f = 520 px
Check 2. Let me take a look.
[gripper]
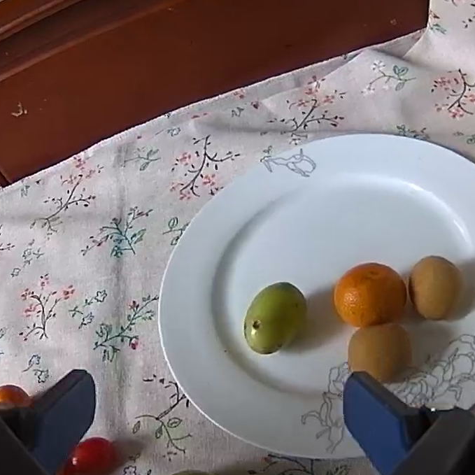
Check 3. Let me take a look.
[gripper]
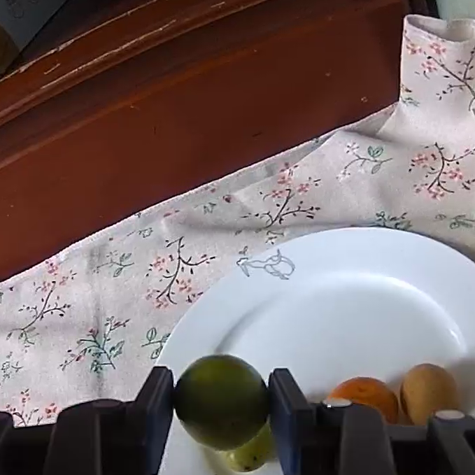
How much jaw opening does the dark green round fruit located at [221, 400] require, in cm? 2.5 cm
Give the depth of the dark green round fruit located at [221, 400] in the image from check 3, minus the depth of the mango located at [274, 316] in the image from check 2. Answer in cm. -12.0 cm
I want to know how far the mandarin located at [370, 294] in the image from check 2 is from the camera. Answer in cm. 23.3 cm
